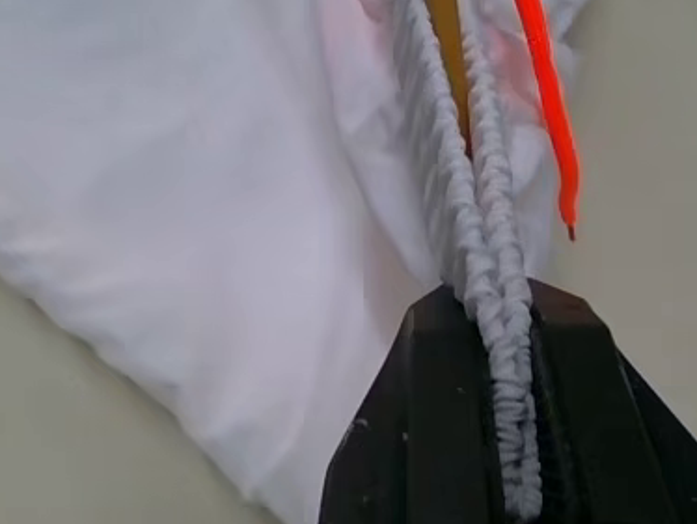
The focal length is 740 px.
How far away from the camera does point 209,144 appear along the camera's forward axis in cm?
21.0

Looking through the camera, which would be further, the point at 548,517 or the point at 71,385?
the point at 71,385

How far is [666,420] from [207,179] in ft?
0.527

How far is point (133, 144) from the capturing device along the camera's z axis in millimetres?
208

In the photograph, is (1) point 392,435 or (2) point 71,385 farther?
(2) point 71,385

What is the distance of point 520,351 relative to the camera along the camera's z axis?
0.073m

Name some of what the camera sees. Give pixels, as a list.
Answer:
- shorts (109, 36)

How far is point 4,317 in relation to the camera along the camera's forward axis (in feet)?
0.652

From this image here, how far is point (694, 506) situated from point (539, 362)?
0.059 feet

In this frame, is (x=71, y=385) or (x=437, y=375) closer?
(x=437, y=375)

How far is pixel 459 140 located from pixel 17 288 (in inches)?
6.06

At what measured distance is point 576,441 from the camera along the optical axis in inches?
2.45

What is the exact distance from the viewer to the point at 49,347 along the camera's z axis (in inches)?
7.79

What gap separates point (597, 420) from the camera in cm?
6.3

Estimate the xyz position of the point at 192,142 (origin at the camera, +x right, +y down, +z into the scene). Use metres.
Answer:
(-0.043, -0.034, 0.210)

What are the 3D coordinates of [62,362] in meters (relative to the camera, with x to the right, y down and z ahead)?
(-0.073, 0.026, 0.197)

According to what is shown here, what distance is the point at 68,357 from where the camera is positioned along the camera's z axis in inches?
7.78

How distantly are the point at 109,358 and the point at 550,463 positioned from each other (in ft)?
0.494
